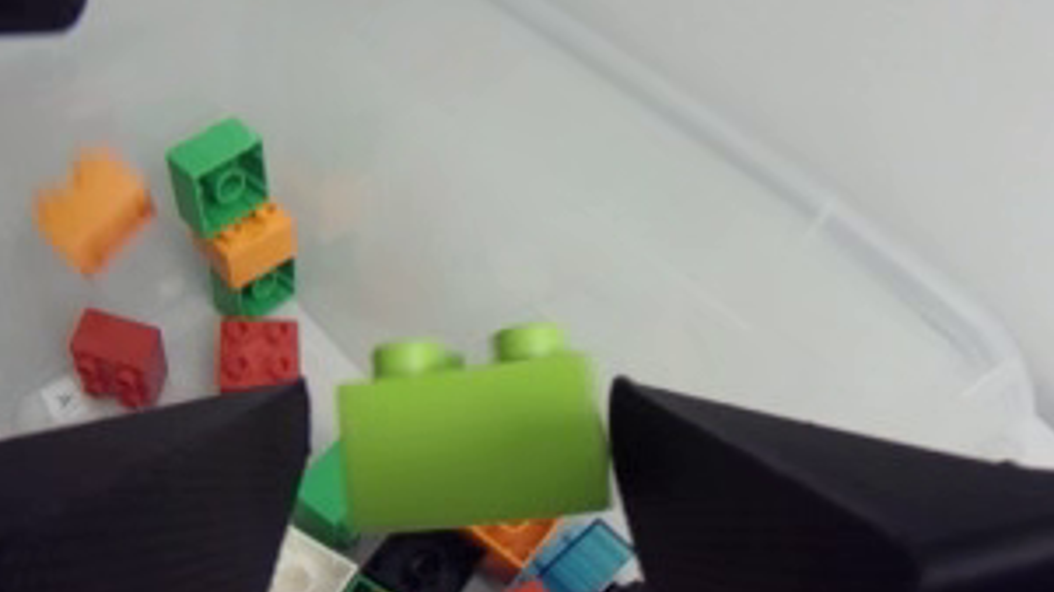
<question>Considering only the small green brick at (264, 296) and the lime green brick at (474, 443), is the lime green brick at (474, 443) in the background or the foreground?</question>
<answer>the foreground</answer>
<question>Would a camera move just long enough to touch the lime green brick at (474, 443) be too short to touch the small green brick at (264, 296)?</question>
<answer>yes</answer>
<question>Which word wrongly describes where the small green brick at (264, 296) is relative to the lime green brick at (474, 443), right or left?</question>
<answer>right</answer>
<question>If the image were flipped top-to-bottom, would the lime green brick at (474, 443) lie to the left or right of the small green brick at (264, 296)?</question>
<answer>right</answer>
